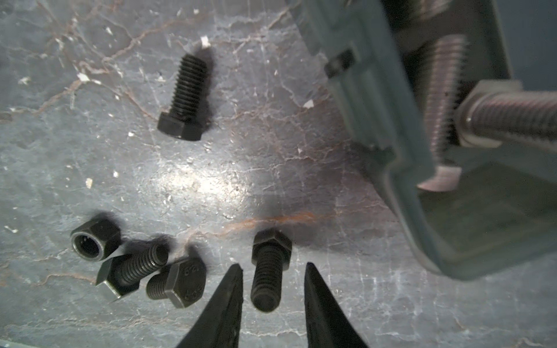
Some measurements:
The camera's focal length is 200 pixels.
Ranked by vertical place in the image, with rank 1 nearest the top edge, which of the black nut at (x=93, y=239) or the lone screw at (x=184, y=96) has the lower-numbered rank?
the lone screw

Suppose a hand passes sideways just in front of the lens, blocking the lone screw at (x=184, y=96) earlier than the black nut at (x=93, y=239). From which side, left or right, did it enter?
right

Shifting the gripper to the camera's right: is that moving closer to the black nut at (x=93, y=239)?
no

